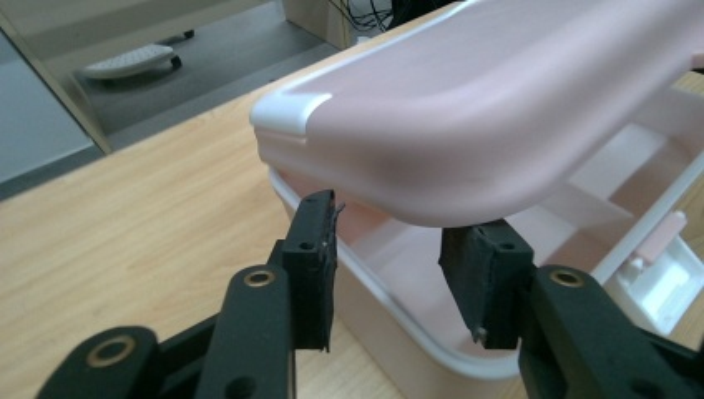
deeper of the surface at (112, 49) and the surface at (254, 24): the surface at (254, 24)
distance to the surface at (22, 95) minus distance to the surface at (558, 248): 85.3 cm
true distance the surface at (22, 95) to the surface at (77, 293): 124.1 cm
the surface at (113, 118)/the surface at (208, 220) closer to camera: the surface at (208, 220)
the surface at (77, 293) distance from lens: 30.4 cm
